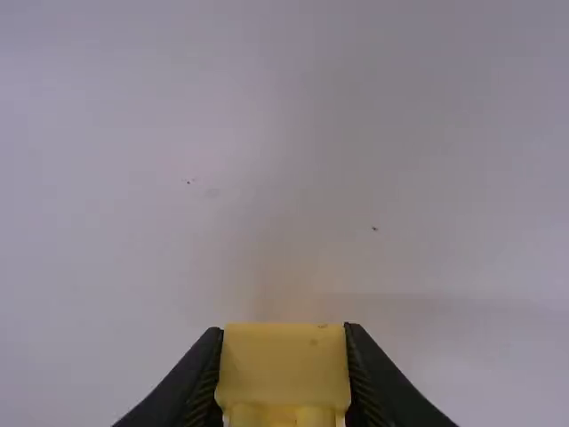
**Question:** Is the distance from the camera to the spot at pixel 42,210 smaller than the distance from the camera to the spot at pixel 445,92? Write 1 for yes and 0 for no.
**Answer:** 0

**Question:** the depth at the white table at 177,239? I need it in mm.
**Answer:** 120

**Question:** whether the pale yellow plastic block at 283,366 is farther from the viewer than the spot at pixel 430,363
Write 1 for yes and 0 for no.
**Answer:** 0

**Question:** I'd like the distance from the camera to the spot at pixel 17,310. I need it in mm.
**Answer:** 135

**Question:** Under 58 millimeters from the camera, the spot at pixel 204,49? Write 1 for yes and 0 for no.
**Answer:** 0

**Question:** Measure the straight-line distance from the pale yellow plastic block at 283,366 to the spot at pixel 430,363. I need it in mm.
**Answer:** 71

